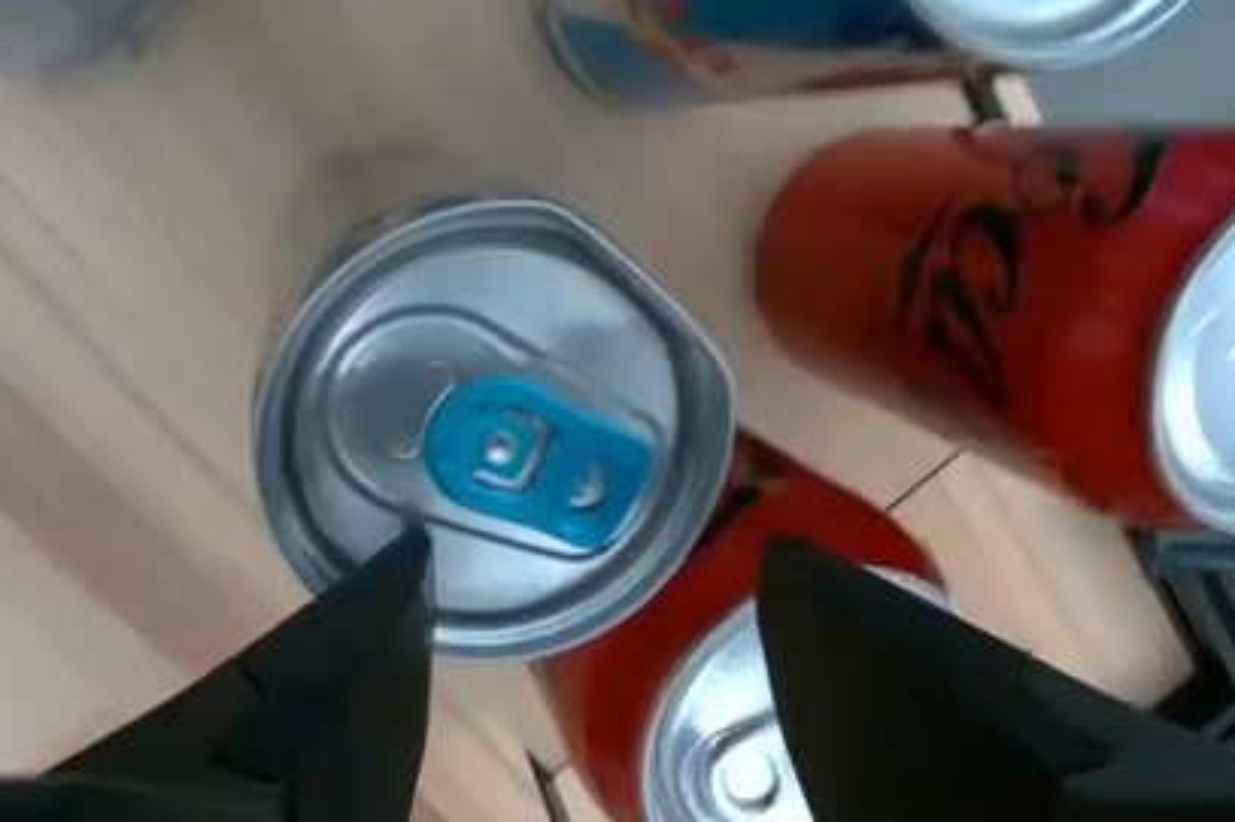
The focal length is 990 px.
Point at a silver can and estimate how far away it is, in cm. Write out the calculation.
Location: (499, 407)
Opposite edges: (276, 339), (707, 512)
Size in the image = √((707 − 276)² + (512 − 339)²) = 464 px
Actual size ≈ 5.6 cm
Distance = focal length × actual size ÷ size in the image = 990 × 5.6 ÷ 464 = 11.9 cm
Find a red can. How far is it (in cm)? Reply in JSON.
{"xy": [659, 690], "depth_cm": 13.6}
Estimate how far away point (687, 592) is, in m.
0.14
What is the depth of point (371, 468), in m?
0.12
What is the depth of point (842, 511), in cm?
15.0
